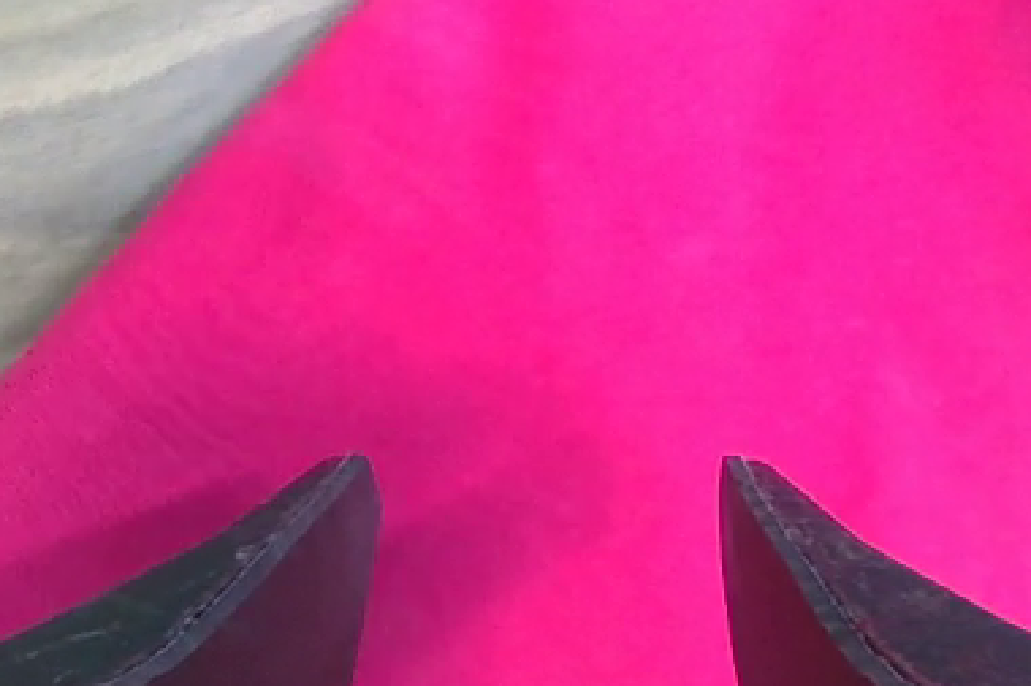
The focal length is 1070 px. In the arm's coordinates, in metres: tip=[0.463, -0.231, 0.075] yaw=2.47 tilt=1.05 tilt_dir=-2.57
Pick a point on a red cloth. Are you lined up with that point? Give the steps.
Red cloth: at (733, 136)
Spot straight below the gripper: (430, 470)
Offset right in the image ≈ 0.066 m
Offset up in the image ≈ 0.069 m
Image right, in the arm's axes = (cos(yaw), sin(yaw)) = (cos(2.47), sin(2.47)) = (-0.783, 0.622)
Image up, in the arm's axes = (-sin(yaw), cos(yaw)) = (-0.622, -0.783)
Move = offset right · image right + offset up · image up = 0.066 · (-0.783, 0.622) + 0.069 · (-0.622, -0.783) = (-0.095, -0.013) m
Goal = tip + move = (0.463, -0.231) + (-0.095, -0.013) = (0.368, -0.244) m
Length of the move = √((-0.095)² + (-0.013)²) = 0.096 m
Lined up (within 0.02 m)? 0.096 ≥ 0.02, so no
